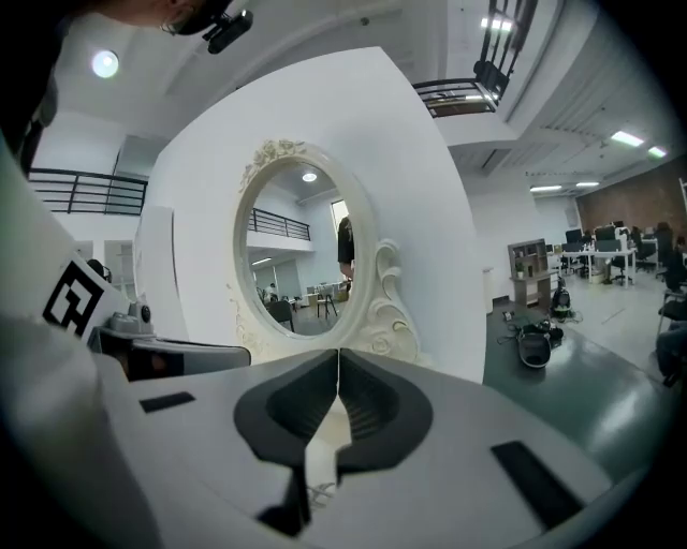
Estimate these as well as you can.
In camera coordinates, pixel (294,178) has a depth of 0.45 metres.
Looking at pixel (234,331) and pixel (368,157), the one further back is pixel (234,331).
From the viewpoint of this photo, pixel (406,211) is 0.35 metres away.
